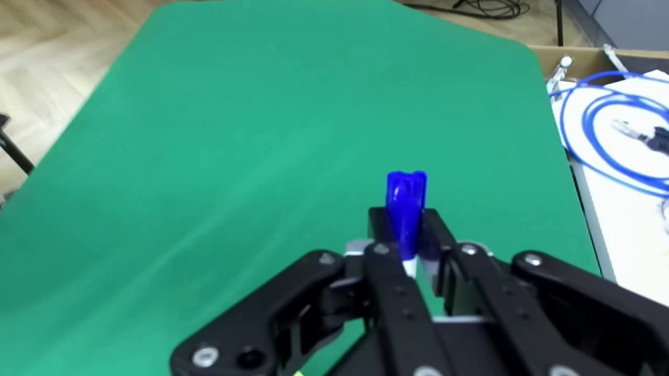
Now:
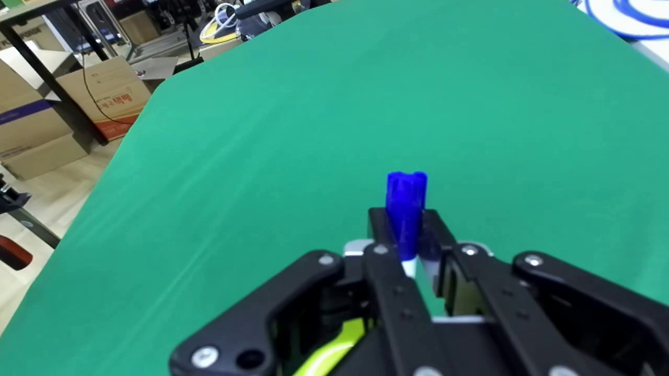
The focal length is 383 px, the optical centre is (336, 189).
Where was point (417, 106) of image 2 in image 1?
[392, 159]
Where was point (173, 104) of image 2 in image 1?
[170, 46]
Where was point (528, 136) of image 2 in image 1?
[464, 230]
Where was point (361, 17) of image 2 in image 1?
[377, 25]
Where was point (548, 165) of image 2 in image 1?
hidden
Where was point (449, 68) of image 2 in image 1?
[431, 129]
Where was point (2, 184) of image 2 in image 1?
out of view
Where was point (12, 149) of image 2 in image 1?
out of view
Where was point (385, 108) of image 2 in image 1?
[366, 150]
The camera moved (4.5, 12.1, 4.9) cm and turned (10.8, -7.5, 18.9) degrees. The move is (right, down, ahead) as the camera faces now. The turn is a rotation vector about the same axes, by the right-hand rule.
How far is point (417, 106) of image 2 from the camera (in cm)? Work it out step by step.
In image 1: (392, 159)
Lens distortion: small
Without the rotation = (392, 159) rotated by (-10.8, 7.5, -18.9) degrees = (442, 205)
Shift in y = 205 - 106 = 99 px
Pixels from centre = 205 - 189 = 16 px
Depth = (focal length × move down - pixels from centre × move ahead) / shift = (383 × 12.1 - 16 × 4.9) / 99 = (4634.3 - 78.4) / 99 = 4555.9 / 99 = 46.0 cm
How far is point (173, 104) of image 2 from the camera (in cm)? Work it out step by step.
In image 1: (170, 46)
Lens distortion: small
Without the rotation = (170, 46) rotated by (-10.8, 7.5, -18.9) degrees = (208, 175)
Shift in y = 175 - 104 = 71 px
Pixels from centre = 175 - 189 = -14 px
Depth = (focal length × move down - pixels from centre × move ahead) / shift = (383 × 12.1 - (-14) × 4.9) / 71 = (4634.3 - (-68.6)) / 71 = 4702.9 / 71 = 66.2 cm
